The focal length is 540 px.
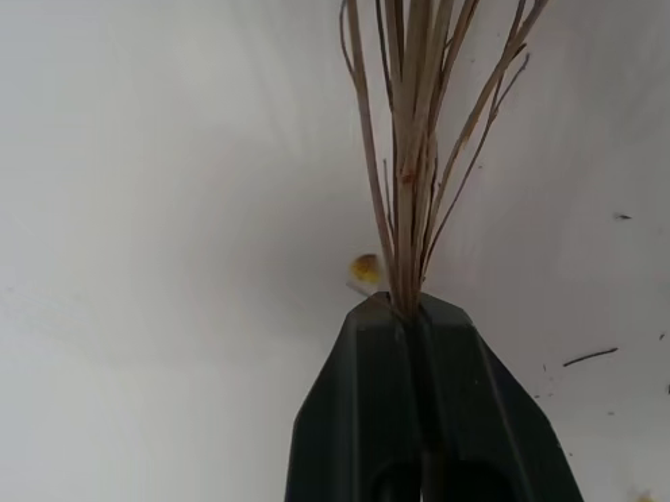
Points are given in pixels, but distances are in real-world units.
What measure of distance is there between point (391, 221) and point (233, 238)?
3.6cm

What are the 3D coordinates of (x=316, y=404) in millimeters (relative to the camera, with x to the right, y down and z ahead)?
(-2, 20, 70)

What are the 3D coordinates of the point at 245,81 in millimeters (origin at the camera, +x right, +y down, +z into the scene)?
(-18, -35, 110)

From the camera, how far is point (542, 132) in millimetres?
106

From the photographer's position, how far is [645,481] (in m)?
0.12

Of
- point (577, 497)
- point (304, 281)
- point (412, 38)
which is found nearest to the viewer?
point (577, 497)

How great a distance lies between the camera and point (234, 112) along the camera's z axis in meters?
0.11

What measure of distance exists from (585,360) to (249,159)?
0.282 ft

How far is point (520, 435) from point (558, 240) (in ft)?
0.19

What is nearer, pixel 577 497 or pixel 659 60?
pixel 577 497

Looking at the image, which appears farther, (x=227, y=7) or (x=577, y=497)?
(x=227, y=7)

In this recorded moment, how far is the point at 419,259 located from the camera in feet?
0.30

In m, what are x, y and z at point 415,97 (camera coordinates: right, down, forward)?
(0.013, -0.024, 0.085)

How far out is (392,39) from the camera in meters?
0.09

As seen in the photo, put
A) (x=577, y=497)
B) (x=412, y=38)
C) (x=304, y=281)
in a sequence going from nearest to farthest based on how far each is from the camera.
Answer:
(x=577, y=497), (x=412, y=38), (x=304, y=281)

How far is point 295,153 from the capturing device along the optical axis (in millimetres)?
111

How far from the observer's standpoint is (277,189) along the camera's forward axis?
112 millimetres

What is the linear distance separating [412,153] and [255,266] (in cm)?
4.4

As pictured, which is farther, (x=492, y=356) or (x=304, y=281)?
(x=304, y=281)

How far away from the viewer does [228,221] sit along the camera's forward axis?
113 mm

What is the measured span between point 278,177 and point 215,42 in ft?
0.10

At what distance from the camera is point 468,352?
2.89 inches
